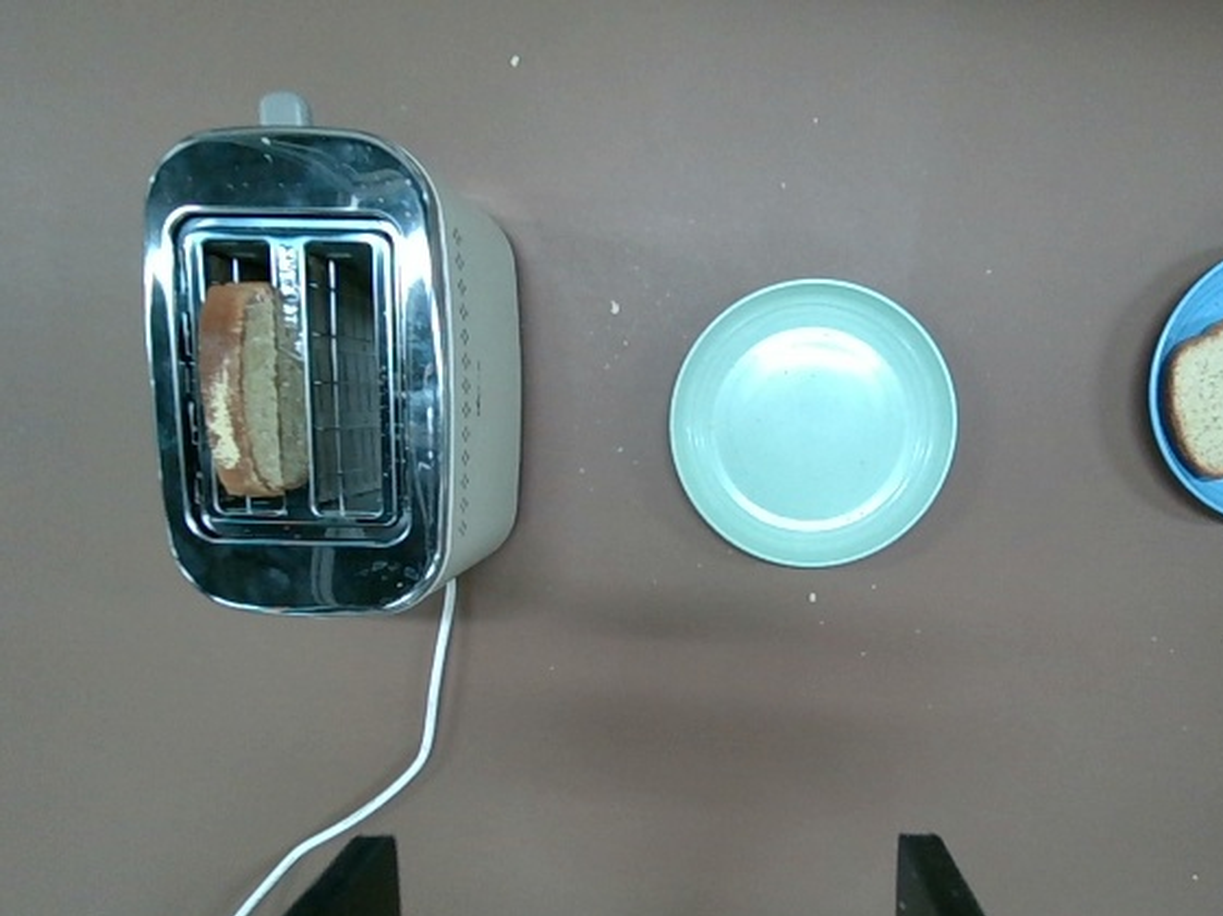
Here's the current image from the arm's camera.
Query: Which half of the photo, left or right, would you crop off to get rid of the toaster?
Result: Left.
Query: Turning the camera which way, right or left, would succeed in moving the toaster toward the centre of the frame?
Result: Left.
